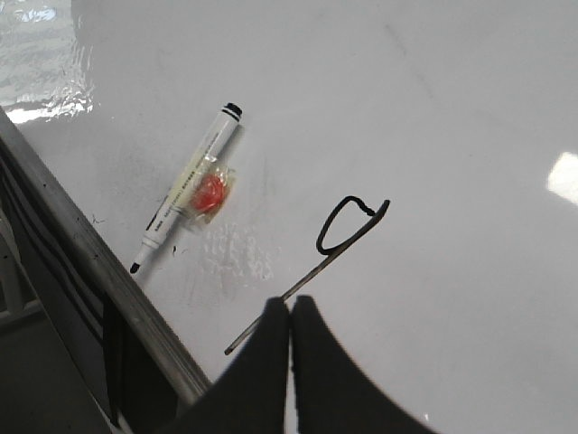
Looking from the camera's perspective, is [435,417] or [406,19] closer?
[435,417]

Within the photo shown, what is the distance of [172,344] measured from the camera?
0.949 ft

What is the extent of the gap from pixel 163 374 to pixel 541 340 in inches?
8.52

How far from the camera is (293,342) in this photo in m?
0.087

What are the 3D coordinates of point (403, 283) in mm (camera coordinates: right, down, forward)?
(63, 43, 251)

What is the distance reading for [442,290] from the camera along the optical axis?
24.2 centimetres

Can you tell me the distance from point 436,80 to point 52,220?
0.335 m

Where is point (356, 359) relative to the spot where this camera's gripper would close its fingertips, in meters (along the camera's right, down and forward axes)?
(0.035, 0.053, 0.131)

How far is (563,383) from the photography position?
20.7cm

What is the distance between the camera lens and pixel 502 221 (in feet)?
0.792

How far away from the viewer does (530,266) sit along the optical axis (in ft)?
0.751

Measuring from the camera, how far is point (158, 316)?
30.2cm

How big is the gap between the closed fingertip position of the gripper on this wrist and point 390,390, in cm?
14.4

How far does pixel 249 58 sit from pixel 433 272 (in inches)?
8.80

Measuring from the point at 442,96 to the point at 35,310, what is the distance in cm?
135.0

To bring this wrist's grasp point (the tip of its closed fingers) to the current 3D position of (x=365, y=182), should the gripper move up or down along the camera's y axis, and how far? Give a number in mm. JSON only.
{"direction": "up", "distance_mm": 48}

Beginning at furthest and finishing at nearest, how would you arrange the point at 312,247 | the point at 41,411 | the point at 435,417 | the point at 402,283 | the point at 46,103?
the point at 41,411, the point at 46,103, the point at 312,247, the point at 402,283, the point at 435,417

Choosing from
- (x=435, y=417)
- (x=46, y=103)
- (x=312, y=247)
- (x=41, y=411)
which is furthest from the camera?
(x=41, y=411)

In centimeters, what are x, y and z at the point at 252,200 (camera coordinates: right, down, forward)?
(-2.8, -0.5, 31.1)

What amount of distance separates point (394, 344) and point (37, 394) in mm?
1226

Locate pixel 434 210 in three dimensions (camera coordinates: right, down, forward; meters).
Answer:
(0.083, 0.001, 0.258)

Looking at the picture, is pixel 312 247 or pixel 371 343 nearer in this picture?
pixel 371 343

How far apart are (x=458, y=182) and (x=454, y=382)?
0.109 metres

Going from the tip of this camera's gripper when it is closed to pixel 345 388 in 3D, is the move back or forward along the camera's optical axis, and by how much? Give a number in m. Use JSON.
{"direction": "back", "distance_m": 0.046}

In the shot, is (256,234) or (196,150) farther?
(196,150)

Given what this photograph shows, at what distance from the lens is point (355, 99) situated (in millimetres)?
306

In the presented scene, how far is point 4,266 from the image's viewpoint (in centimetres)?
115.8
